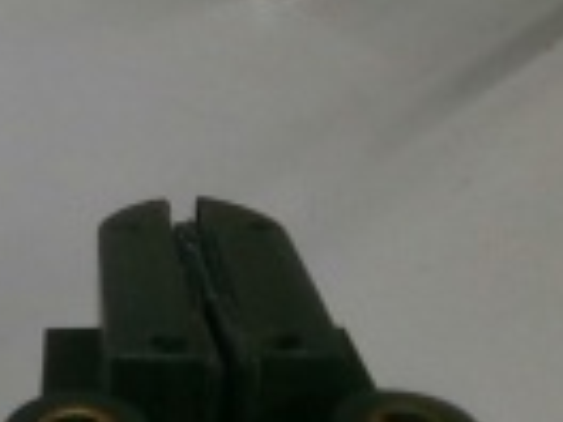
(1) Tell me the distance from the camera to the surface at x=189, y=334. Report lengths in cm.
Solution: 8.2 centimeters.
(2) If I'm looking through this camera, how far away is the surface at x=78, y=240 (cm)?
Solution: 19.8 centimeters.
(3) So how far is the surface at x=36, y=219 from the surface at x=189, y=334 (cm)?
Solution: 12.5 centimeters.
(4) Depth reading at the surface at x=83, y=202 (cm)?
Solution: 20.4 centimeters.
(5) The surface at x=36, y=219 is how far from the camera (cm)?
Solution: 19.8 centimeters.
(6) Find the depth of the surface at x=445, y=130. Report lengths in cm.
Solution: 24.7 centimeters.
(7) What distance separates the surface at x=215, y=138 from the camera (cm)?
Solution: 22.7 centimeters.
